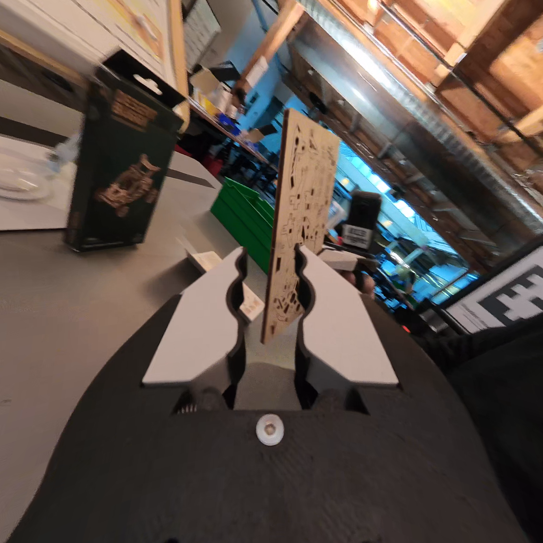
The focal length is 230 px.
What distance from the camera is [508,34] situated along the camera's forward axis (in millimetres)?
2456

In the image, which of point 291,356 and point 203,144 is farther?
point 203,144

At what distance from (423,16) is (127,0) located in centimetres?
465.9

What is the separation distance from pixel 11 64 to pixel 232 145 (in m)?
2.241

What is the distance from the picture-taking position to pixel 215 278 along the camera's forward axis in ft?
0.336

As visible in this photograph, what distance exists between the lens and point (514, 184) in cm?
315.0

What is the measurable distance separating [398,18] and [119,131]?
13.041 feet

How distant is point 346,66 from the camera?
3756 mm

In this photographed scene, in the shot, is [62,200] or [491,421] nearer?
[491,421]

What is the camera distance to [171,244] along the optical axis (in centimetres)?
40.5

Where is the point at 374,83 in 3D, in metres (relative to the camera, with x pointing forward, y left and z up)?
(3.672, -1.653, 3.025)

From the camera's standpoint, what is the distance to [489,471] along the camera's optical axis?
0.156 ft

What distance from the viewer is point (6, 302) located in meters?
0.188

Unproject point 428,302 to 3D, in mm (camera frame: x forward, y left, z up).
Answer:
(2561, -1763, -348)

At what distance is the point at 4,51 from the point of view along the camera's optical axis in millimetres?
1913

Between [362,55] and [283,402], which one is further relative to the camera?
[362,55]

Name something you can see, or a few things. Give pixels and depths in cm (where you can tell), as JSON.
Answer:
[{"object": "folded instruction leaflet", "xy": [205, 260]}, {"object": "dark kit box", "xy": [117, 182], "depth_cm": 25.3}, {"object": "green bin", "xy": [243, 217], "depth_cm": 60.6}, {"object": "wooden parts sheet", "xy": [305, 223], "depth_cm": 18.6}]

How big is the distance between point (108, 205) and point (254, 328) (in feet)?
0.901
